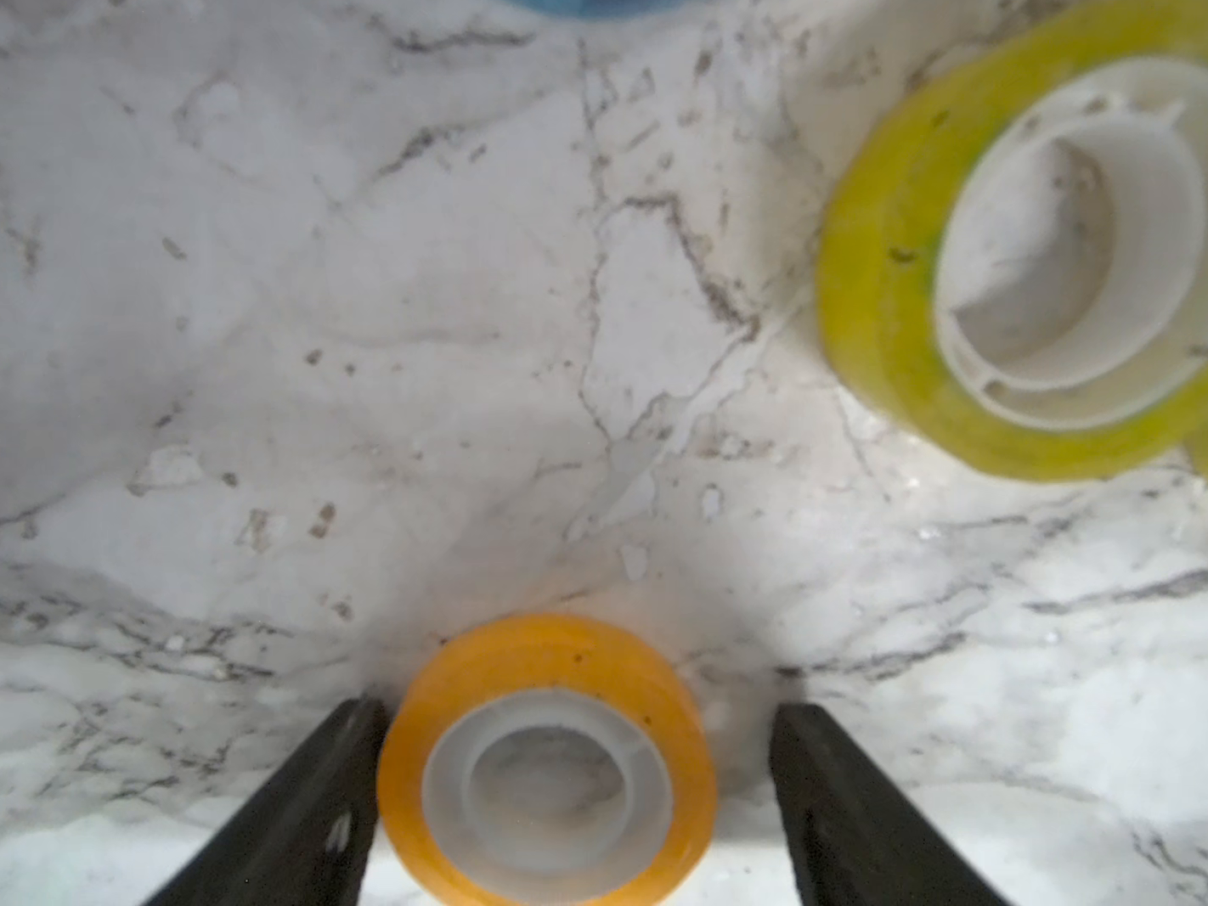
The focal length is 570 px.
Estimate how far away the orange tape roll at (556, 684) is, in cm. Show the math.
Real size ~ 4.9 cm
Opposite edges: (381, 760), (711, 760)
Size in the image = 711 - 381 = 330 px
Depth = focal length * real size / size in the image = 570 * 4.9 / 330 = 8.5 cm
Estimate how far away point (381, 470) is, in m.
0.086
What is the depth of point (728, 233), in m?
0.076
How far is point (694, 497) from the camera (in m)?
0.086
